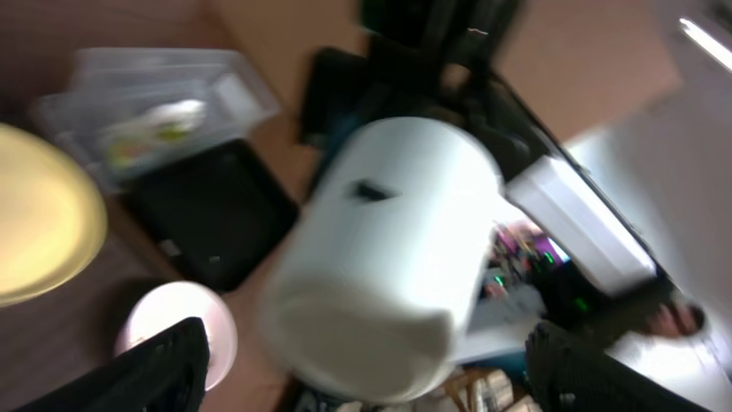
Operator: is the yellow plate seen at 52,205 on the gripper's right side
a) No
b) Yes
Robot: a)
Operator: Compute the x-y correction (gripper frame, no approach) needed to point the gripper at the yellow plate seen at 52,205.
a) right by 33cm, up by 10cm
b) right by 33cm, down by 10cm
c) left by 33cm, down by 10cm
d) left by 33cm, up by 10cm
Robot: c)
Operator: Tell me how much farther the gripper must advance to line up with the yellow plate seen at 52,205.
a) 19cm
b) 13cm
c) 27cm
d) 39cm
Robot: c)
